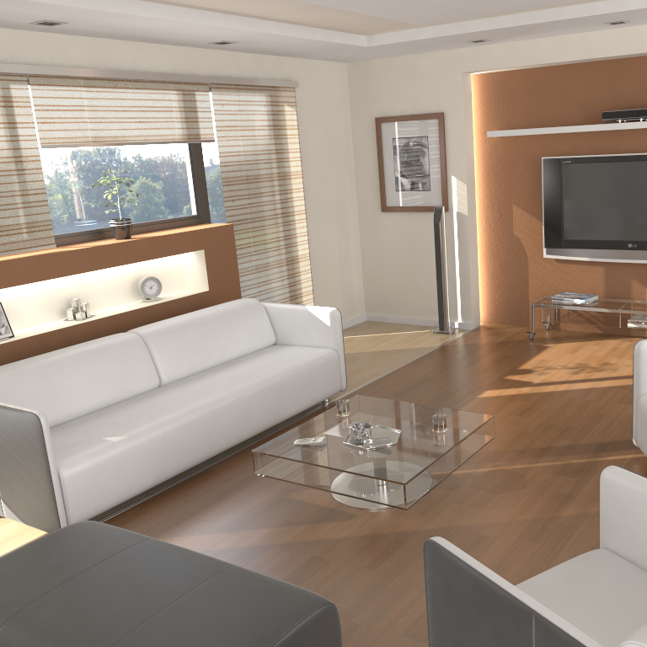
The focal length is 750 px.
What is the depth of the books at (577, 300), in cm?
645.8
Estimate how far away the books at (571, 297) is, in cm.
645.5
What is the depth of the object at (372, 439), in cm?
376.9
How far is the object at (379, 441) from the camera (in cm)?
370.4
